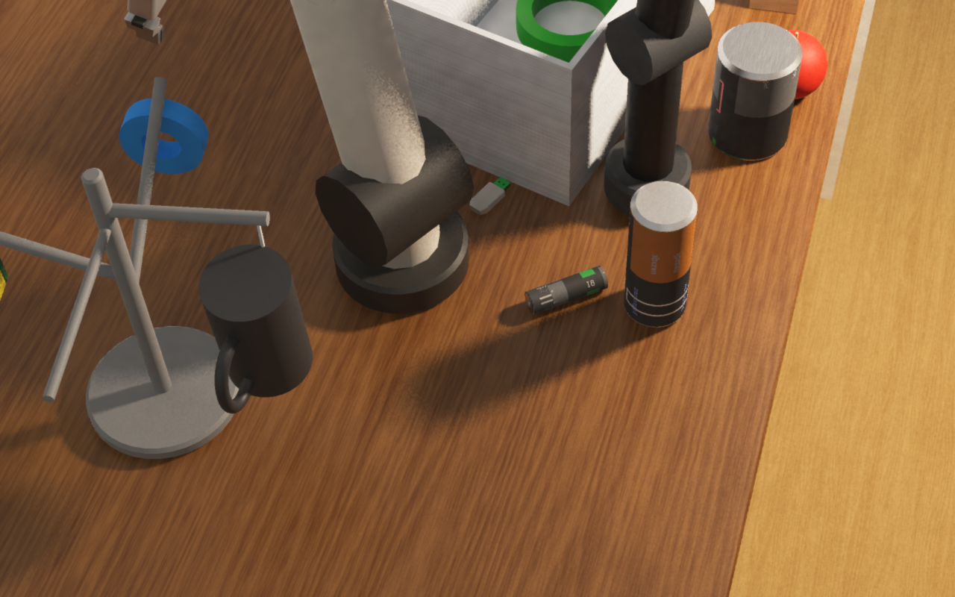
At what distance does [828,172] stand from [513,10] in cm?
84.9

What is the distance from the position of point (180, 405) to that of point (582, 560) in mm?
352

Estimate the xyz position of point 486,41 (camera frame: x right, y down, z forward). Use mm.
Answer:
(8, -216, 1325)

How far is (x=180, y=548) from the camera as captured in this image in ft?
4.025

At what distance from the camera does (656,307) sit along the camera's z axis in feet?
4.313

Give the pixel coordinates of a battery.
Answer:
[566,289]

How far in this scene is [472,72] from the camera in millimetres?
1364

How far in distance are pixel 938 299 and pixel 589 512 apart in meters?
1.133

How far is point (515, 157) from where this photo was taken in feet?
4.654

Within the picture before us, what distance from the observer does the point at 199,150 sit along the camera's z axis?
1.263 meters

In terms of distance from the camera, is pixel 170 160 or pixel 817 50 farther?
pixel 817 50

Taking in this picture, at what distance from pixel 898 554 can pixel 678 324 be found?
77.6 centimetres

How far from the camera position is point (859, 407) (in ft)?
6.894

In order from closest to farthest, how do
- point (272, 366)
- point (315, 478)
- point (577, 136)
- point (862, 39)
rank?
point (272, 366) → point (315, 478) → point (577, 136) → point (862, 39)

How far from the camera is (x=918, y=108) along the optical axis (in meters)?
2.432

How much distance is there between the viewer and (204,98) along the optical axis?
5.012 ft

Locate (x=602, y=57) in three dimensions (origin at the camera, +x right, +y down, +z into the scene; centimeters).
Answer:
(10.7, -20.5, 134.7)

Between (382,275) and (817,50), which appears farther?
(817,50)
